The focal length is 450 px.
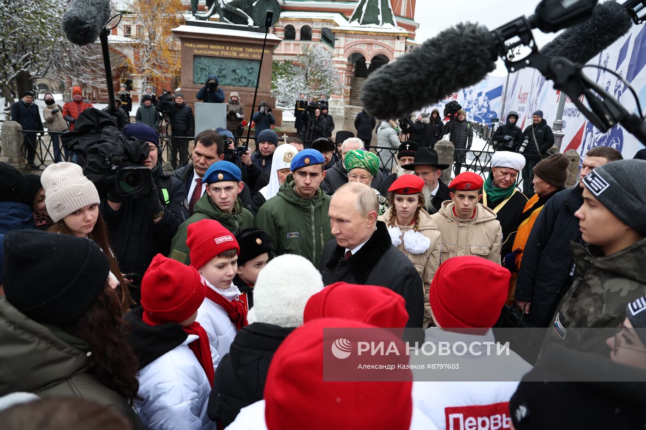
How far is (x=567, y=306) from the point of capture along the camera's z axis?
2.04 meters

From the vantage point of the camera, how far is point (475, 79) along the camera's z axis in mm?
1265

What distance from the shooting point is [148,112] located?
51.0ft

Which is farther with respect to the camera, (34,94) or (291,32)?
(291,32)

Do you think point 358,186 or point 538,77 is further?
point 538,77

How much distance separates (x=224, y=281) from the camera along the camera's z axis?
270 cm

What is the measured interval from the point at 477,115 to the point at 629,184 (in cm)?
2416

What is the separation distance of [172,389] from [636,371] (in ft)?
5.38

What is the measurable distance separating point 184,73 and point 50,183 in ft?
46.1

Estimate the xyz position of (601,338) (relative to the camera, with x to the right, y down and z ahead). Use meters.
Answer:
(1.08, 0.48, 1.74)

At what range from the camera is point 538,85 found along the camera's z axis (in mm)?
15070

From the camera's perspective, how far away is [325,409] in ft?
3.47

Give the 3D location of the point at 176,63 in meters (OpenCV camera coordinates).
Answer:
(-12.34, -12.83, 37.75)

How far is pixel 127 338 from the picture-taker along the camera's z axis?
1900 millimetres

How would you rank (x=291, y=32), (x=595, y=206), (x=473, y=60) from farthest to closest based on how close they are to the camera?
(x=291, y=32)
(x=595, y=206)
(x=473, y=60)

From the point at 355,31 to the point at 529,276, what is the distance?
45543 mm

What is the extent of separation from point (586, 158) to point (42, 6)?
21.2m

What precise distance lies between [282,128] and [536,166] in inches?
828

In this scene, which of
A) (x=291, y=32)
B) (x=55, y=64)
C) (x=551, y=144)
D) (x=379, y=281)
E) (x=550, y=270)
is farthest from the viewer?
(x=291, y=32)

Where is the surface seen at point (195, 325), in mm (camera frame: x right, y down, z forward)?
(-634, 550, 2227)

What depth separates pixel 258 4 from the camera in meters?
19.2

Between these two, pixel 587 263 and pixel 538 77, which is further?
pixel 538 77

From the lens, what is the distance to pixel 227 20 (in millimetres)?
16969
